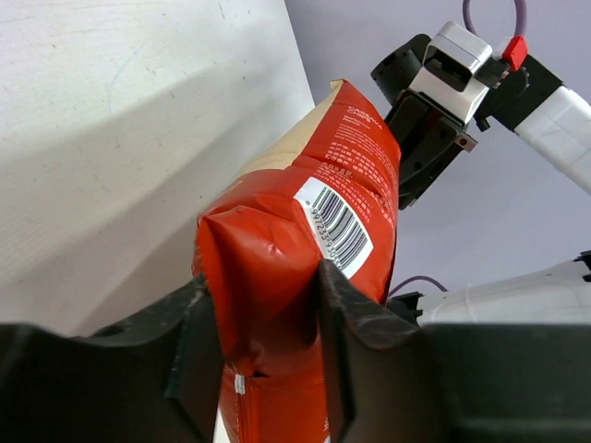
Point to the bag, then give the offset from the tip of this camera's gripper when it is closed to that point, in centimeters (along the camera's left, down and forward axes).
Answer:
[305, 232], offset (-1.1, -1.4, -1.8)

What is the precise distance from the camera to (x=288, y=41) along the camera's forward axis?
21.00 inches

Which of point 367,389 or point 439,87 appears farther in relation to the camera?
point 439,87

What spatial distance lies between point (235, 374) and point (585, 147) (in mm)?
390

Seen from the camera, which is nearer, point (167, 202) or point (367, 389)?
point (367, 389)

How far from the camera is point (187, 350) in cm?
7.9

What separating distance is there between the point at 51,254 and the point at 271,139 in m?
0.301

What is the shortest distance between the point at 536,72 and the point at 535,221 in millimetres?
395

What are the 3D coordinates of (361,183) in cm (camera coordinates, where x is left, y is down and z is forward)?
(-3.5, -2.0, 17.6)

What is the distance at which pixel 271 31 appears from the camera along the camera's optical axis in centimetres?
48.5

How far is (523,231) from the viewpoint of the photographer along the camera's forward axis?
0.654 metres

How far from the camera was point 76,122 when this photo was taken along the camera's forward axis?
8.94 inches

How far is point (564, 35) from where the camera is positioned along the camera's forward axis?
1.610 ft

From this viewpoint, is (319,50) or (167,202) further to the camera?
(319,50)

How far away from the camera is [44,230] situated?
205 millimetres

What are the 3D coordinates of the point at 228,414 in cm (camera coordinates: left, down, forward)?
(2.4, 7.7, 14.6)

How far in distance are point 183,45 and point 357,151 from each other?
0.224 m

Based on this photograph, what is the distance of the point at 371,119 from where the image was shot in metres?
0.228
